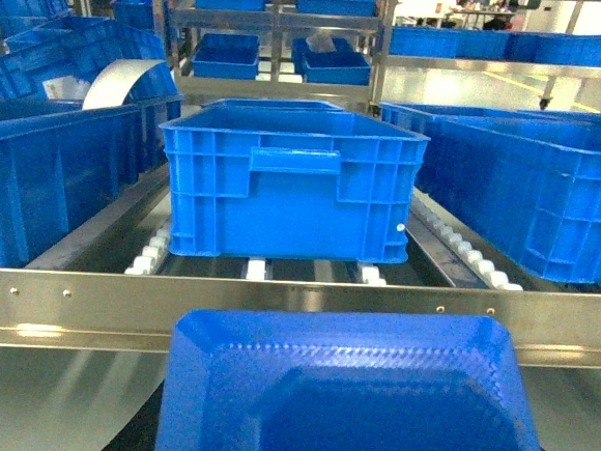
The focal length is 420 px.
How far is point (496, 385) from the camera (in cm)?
7.1
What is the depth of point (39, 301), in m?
0.46
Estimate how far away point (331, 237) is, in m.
0.53
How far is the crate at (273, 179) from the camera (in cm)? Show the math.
Real size ≈ 28.9 cm
Edges: (170, 175), (413, 185)
Size in the image = √((413 - 170)² + (185 - 175)²) = 243 px
Depth = focal length × real size / size in the image = 420 × 28.9 / 243 = 50.0 cm
